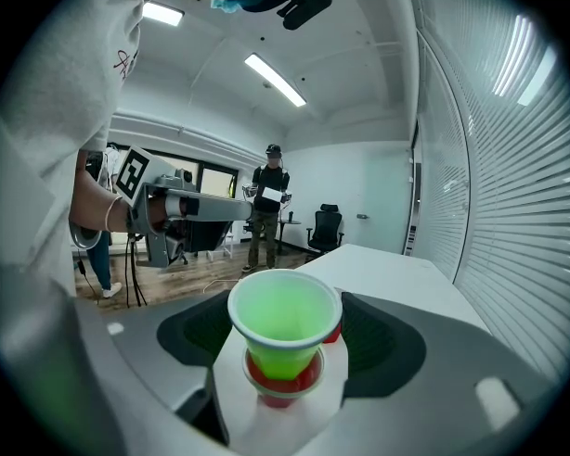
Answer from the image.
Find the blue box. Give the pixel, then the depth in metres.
I can't see the blue box here.
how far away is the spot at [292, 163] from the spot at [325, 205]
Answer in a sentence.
The spot at [325, 205] and the spot at [292, 163] sit about 1.56 meters from each other.
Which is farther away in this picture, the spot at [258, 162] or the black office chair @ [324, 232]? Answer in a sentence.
Checking the spot at [258, 162] against the black office chair @ [324, 232], the farther from the camera turns out to be the spot at [258, 162].
